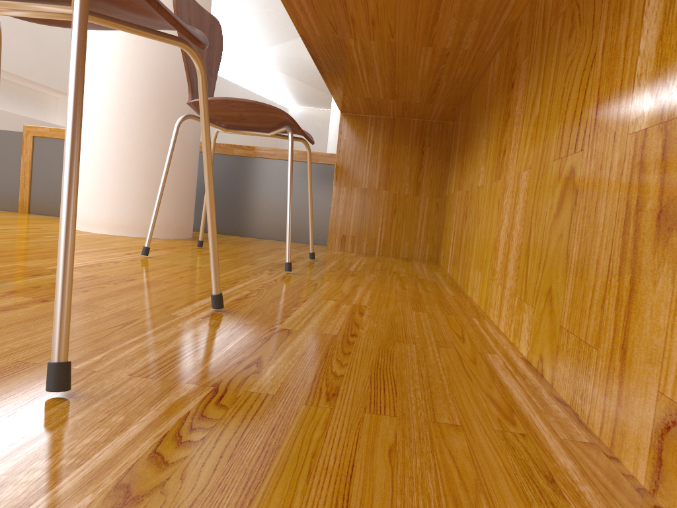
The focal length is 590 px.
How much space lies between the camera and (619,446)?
1.45 ft

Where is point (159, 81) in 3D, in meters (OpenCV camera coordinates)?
(-0.62, -0.59, 2.01)

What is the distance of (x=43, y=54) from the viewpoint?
14.0ft

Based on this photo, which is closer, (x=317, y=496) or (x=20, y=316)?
(x=317, y=496)

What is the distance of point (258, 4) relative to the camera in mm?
7015

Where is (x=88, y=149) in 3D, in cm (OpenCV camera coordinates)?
(-87, -36, 204)

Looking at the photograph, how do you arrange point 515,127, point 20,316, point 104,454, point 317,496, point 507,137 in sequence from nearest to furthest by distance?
point 317,496, point 104,454, point 20,316, point 515,127, point 507,137

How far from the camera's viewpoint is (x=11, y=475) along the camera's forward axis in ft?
1.07

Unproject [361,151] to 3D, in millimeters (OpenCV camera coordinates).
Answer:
(91, -408, 2342)

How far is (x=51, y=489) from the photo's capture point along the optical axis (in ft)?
1.04

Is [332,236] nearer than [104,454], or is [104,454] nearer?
[104,454]

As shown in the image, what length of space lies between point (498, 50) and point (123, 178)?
1.31 m

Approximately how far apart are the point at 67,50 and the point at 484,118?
418 centimetres

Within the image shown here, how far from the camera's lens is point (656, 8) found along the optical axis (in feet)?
1.52

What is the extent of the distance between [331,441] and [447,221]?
1774 mm

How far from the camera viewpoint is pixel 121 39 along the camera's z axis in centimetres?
197

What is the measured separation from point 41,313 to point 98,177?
4.64 ft

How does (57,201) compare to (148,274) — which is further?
(57,201)

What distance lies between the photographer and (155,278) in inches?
44.1

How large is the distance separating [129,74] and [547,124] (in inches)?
63.6

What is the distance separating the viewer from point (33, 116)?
180 inches

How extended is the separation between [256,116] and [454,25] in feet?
1.77

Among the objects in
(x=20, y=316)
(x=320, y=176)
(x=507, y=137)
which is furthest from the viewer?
(x=320, y=176)
